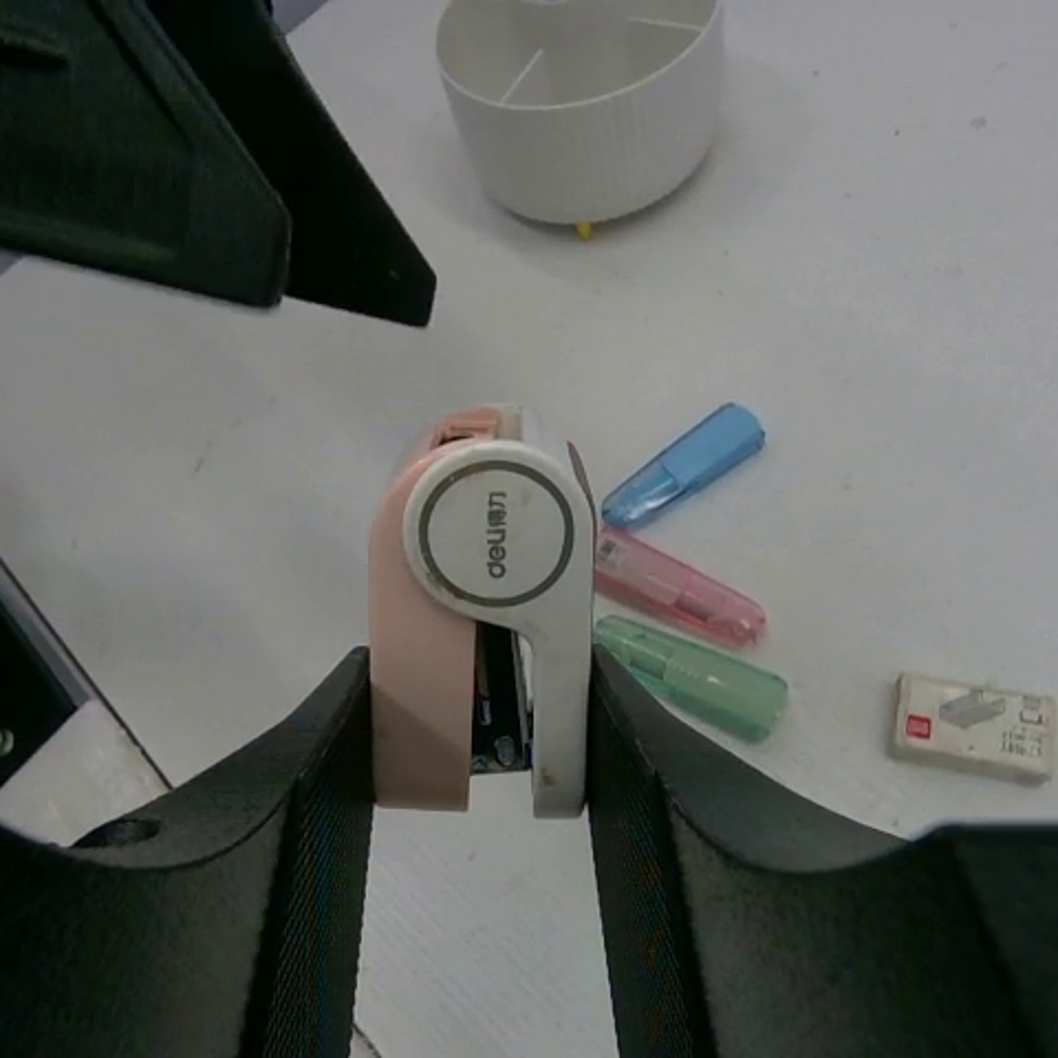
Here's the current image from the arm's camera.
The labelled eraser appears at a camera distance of 32.0 cm.
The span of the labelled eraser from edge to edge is 3.2 cm.
